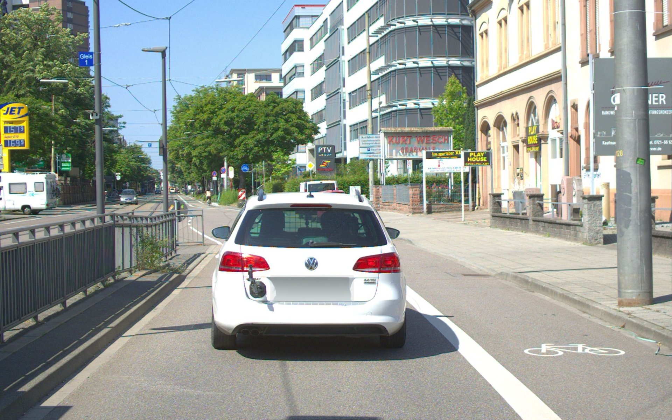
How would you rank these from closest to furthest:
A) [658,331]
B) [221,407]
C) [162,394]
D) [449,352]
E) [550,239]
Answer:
[221,407] → [162,394] → [449,352] → [658,331] → [550,239]

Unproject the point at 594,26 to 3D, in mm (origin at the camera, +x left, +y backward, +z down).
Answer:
(-8126, -37381, -5560)

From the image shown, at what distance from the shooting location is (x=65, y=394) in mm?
8536

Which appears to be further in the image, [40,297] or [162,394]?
[40,297]

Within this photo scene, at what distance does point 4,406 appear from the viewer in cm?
745

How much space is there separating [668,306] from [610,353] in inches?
118

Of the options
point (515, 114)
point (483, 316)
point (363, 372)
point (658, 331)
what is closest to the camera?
point (363, 372)

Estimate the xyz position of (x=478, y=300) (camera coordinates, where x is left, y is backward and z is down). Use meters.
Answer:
(-1.89, -15.63, 1.22)

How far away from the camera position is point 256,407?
26.4 feet

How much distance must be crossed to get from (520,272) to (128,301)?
7.55 metres

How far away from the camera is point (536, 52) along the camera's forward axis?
45.5 m

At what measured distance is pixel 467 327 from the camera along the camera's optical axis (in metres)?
12.5

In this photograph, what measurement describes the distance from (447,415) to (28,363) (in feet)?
10.8

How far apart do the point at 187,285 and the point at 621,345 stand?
311 inches

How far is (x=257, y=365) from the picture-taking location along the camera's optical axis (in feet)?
32.3

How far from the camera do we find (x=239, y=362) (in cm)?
1008

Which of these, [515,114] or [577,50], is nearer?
[577,50]

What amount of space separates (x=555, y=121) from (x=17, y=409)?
120 feet

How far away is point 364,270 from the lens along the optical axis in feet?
31.6

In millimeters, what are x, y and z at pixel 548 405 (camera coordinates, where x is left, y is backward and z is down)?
(-1450, -8095, 1340)

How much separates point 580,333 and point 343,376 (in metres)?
3.66

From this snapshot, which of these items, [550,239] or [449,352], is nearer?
[449,352]

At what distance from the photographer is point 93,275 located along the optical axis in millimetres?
14447
